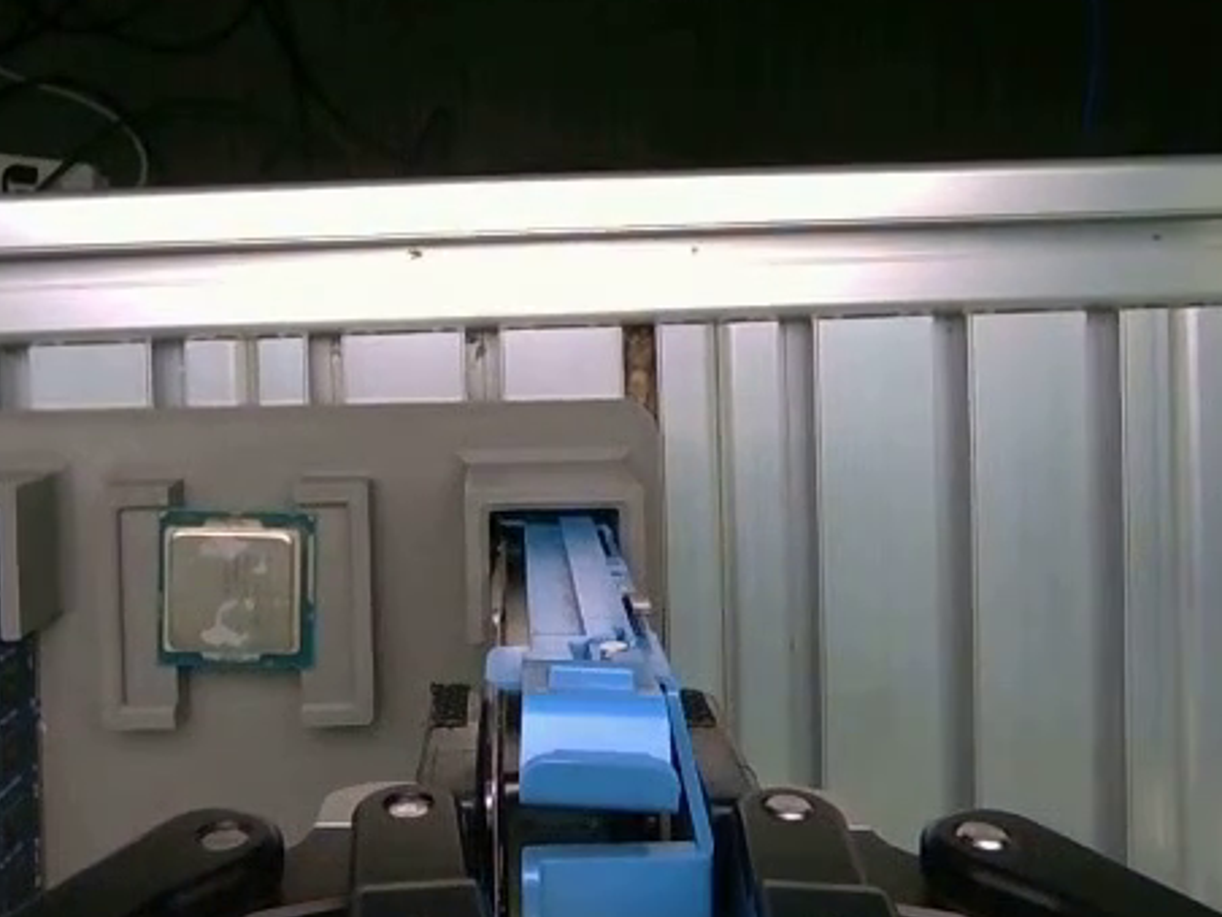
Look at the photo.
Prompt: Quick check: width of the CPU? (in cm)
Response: 3.7

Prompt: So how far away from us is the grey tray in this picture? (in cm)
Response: 26.4

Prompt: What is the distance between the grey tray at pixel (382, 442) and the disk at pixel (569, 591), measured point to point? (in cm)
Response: 9.1

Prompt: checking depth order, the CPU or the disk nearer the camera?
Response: disk

